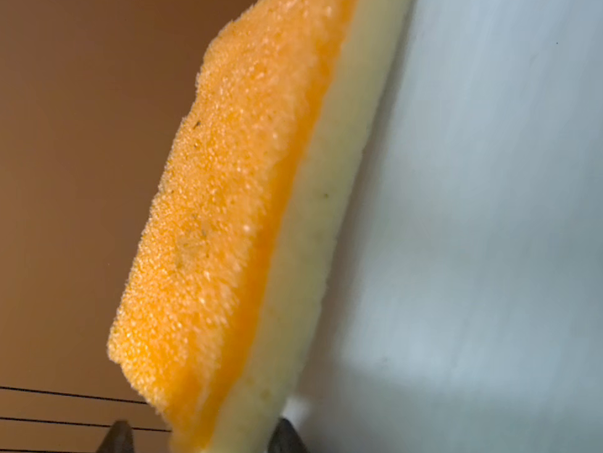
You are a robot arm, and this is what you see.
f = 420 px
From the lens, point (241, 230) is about 97 millimeters away.
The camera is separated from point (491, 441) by 75 millimeters.
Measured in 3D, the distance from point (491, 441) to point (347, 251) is 42 millimeters.
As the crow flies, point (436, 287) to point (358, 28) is 55 millimeters.
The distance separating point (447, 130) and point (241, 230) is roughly 46 millimeters.
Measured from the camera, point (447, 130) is 91 millimeters away.
